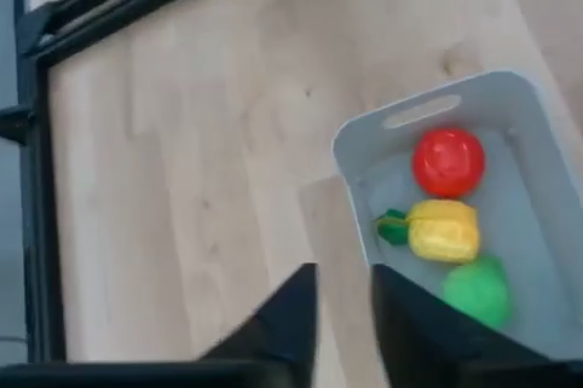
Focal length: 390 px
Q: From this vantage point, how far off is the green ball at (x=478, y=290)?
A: 258 mm.
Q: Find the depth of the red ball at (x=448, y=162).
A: 285 mm.
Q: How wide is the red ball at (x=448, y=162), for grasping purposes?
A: 52 mm.
